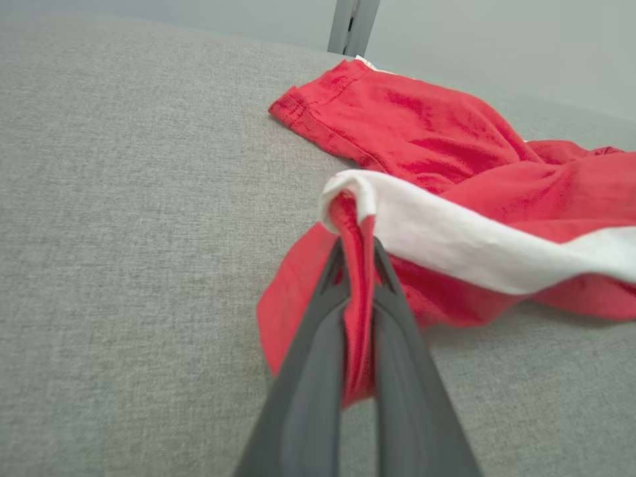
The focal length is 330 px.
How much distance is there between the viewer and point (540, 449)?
0.408 ft

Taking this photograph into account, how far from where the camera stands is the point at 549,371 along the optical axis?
14.3cm

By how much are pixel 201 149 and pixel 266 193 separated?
48 millimetres

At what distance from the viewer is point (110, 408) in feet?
0.358

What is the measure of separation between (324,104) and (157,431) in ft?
0.672

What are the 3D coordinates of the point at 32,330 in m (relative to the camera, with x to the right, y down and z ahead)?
(-0.099, 0.032, 0.118)

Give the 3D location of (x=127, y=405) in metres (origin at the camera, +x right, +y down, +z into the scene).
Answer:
(-0.062, 0.055, 0.111)

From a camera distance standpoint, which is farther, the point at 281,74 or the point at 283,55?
the point at 283,55

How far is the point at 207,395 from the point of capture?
0.116 m

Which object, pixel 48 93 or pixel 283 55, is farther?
pixel 283 55

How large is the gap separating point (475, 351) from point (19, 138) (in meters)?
0.249

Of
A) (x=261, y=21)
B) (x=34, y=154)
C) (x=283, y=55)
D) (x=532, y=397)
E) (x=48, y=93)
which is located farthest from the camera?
(x=261, y=21)

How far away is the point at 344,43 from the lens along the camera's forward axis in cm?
60.5

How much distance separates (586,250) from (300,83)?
0.766ft

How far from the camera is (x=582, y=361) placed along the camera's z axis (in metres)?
0.149

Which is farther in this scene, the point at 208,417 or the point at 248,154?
the point at 248,154

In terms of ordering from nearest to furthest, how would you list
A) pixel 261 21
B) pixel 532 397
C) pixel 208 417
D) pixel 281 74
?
1. pixel 208 417
2. pixel 532 397
3. pixel 281 74
4. pixel 261 21

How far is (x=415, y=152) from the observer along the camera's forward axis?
200 millimetres

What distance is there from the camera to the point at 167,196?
161 mm

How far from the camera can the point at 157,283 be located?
0.443 feet

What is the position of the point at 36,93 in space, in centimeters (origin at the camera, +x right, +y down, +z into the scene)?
(-16.5, -8.6, 19.3)

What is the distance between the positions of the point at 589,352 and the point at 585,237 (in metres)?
0.103

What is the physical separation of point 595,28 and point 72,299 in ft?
3.305
